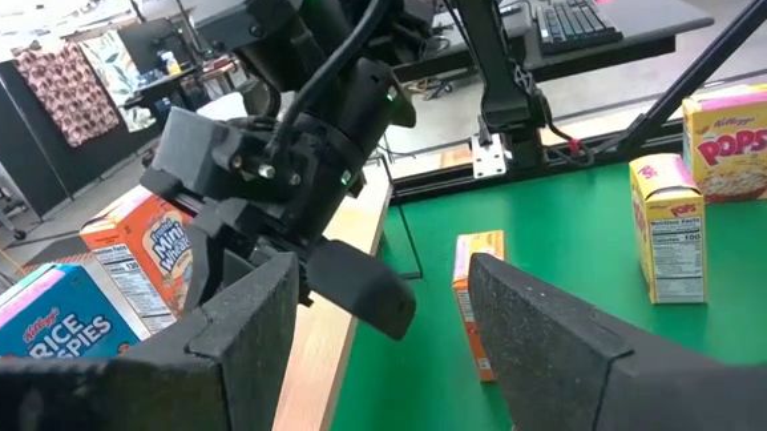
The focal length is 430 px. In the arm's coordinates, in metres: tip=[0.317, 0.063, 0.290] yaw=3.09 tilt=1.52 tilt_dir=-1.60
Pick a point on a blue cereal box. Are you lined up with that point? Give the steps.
Blue cereal box: pixel (53, 318)
Going straight down, the gripper lands: below the image
Gap right in the image ≈ -0.209 m
Gap up in the image ≈ 0.111 m
Image right, in the arm's axes = (cos(yaw), sin(yaw)) = (cos(3.09), sin(3.09)) = (-0.999, 0.052)
Image up, in the arm's axes = (-sin(yaw), cos(yaw)) = (-0.052, -0.999)
Move = gap right * image right + gap up * image up = -0.209 * (-0.999, 0.052) + 0.111 * (-0.052, -0.999) = (0.203, -0.122) m
Target = tip + move = (0.317, 0.063) + (0.203, -0.122) = (0.520, -0.059) m
Distance to move = sqrt(0.203^2 + (-0.122)^2) = 0.237 m
Lined up (within 0.02 m)? 0.237 >= 0.02, so no
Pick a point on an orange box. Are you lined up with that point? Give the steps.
Orange box: pixel (133, 236)
Going straight down, the gripper lands: below the image
Gap right in the image ≈ -0.200 m
Gap up in the image ≈ 0.202 m
Image right, in the arm's axes = (cos(yaw), sin(yaw)) = (cos(3.09), sin(3.09)) = (-0.999, 0.052)
Image up, in the arm's axes = (-sin(yaw), cos(yaw)) = (-0.052, -0.999)
Move = gap right * image right + gap up * image up = -0.200 * (-0.999, 0.052) + 0.202 * (-0.052, -0.999) = (0.189, -0.212) m
Target = tip + move = (0.317, 0.063) + (0.189, -0.212) = (0.506, -0.149) m
Distance to move = sqrt(0.189^2 + (-0.212)^2) = 0.284 m
Lined up (within 0.02 m)? 0.284 >= 0.02, so no
